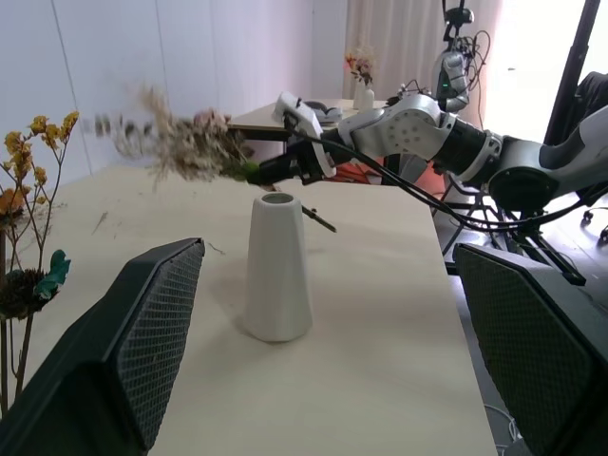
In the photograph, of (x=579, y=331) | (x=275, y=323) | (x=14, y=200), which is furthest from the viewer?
(x=275, y=323)

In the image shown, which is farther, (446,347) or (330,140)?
(330,140)

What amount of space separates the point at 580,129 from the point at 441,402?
307 millimetres

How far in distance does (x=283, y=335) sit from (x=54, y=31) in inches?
33.07

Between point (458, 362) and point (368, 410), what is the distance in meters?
0.106

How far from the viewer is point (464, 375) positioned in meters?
0.329

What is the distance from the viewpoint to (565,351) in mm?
62

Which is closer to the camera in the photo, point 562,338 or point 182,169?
point 562,338

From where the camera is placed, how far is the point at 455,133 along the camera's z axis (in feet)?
1.319

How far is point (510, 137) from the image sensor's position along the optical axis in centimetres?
41.2

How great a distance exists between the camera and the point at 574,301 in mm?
66

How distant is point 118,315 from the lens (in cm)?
6.4

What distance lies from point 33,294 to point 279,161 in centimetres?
30.9

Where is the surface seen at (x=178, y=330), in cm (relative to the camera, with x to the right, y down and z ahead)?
(-2.7, 2.2, 8.3)

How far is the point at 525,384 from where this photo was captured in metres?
0.071

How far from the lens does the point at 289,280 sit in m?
0.349

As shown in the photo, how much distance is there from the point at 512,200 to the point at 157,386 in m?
0.426

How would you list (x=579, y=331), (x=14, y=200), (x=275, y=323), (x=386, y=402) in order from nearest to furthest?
(x=579, y=331)
(x=14, y=200)
(x=386, y=402)
(x=275, y=323)

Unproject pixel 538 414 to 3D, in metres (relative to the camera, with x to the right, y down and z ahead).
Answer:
(0.044, 0.034, 0.068)

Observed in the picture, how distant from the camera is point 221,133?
42.0 centimetres

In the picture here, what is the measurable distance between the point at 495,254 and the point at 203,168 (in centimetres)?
38.7

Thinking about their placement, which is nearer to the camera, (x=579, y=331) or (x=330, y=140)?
(x=579, y=331)

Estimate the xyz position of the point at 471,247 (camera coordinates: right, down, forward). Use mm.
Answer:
(42, 4, 92)
